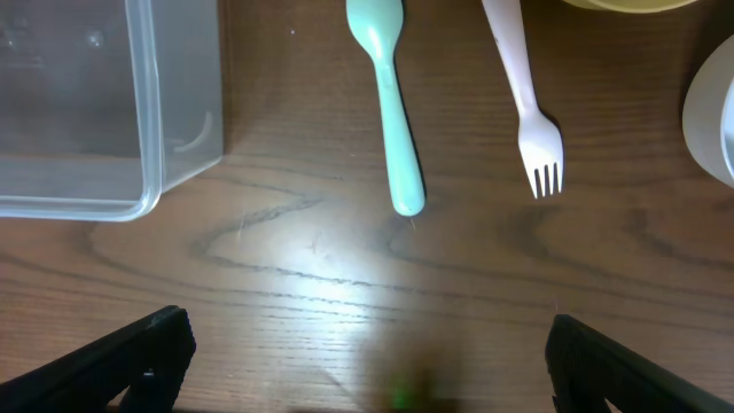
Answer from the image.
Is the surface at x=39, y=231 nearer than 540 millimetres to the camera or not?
Yep.

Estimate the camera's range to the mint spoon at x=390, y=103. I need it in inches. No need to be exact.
9

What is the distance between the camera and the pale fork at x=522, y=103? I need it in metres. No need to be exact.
0.23

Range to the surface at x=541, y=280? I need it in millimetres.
267

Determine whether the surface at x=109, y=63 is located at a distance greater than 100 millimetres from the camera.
Yep.

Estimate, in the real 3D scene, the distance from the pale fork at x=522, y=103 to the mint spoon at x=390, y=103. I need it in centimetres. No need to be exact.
8

